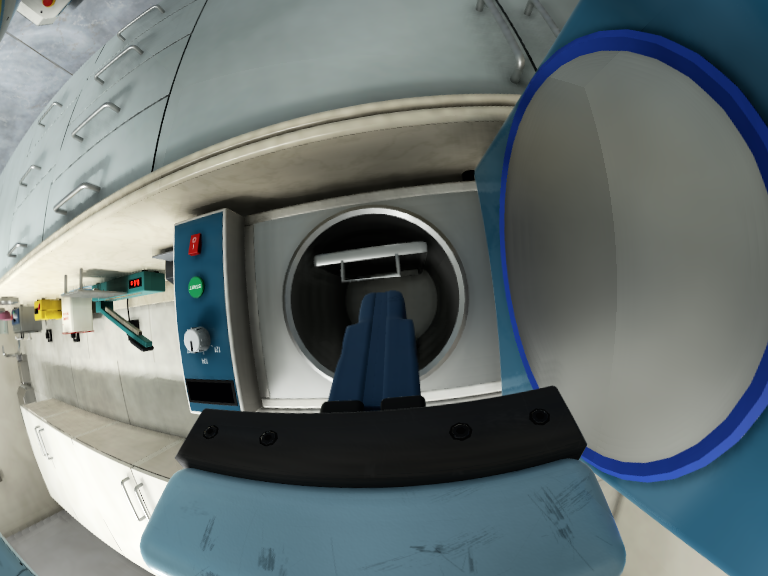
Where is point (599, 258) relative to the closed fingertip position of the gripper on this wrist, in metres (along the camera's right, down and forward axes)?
(0.104, -0.029, -0.035)

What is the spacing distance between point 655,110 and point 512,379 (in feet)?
0.801

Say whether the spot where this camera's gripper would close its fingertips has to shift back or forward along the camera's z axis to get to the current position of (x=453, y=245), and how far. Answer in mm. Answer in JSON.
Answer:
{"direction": "forward", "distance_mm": 197}

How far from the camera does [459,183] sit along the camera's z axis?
0.352 meters

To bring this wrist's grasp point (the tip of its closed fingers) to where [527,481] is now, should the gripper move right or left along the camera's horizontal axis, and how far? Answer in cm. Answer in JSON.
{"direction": "right", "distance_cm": 2.4}

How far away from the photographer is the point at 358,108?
0.827 ft

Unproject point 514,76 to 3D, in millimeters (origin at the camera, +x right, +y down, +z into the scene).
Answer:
(154, -250, 265)

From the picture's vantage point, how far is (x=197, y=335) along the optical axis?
30.5 cm

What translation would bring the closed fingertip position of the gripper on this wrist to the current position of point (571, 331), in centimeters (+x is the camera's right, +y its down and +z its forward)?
(10.9, 1.1, -0.4)

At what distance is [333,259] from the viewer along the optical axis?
0.378m

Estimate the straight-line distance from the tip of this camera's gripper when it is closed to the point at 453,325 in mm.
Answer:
221

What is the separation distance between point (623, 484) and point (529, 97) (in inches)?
9.05

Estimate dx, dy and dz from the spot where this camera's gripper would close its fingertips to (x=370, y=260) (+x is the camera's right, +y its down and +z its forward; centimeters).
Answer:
(-2.3, -5.8, 31.6)

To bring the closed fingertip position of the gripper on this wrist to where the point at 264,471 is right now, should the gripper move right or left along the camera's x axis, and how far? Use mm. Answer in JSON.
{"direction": "left", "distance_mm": 26}

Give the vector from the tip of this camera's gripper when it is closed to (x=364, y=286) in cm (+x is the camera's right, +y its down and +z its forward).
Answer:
(-4.6, -1.8, 52.6)

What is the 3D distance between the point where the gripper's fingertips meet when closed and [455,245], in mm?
225

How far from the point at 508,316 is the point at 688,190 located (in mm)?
206

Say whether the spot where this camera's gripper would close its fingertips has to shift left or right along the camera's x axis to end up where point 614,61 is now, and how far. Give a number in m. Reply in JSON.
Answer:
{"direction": "right", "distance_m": 0.095}

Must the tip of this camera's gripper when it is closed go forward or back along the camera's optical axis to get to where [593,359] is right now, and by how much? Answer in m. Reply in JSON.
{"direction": "back", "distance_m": 0.026}

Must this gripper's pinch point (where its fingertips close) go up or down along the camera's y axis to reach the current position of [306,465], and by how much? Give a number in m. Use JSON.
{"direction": "down", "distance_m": 0.022}
